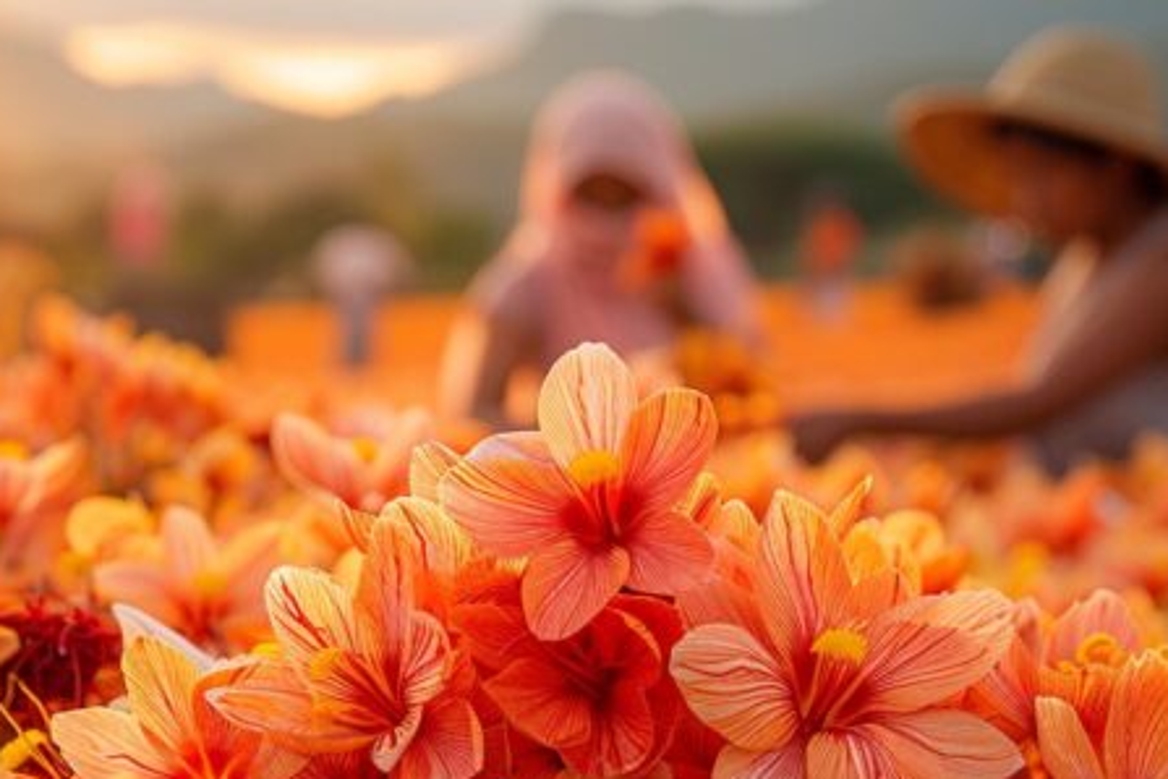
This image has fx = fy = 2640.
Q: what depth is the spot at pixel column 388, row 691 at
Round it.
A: 1.5m
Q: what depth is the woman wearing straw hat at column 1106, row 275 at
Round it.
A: 3.0m
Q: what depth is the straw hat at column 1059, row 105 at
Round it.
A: 3.0m
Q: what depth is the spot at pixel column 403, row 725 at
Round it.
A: 1.5m
